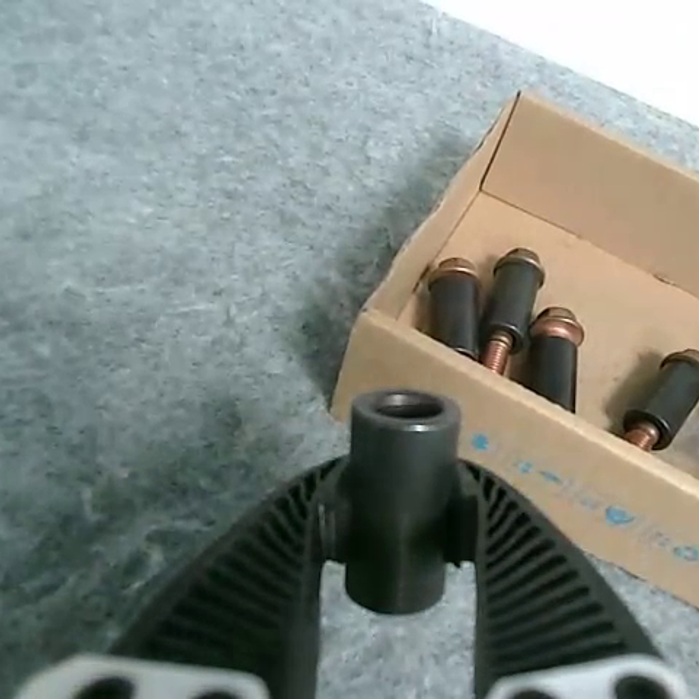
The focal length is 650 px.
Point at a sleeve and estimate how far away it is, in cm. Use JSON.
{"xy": [398, 436], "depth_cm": 10.5}
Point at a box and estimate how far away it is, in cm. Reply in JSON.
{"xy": [594, 503], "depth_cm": 18.6}
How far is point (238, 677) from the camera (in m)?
0.072
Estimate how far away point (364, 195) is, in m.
0.280
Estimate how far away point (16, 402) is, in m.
0.184
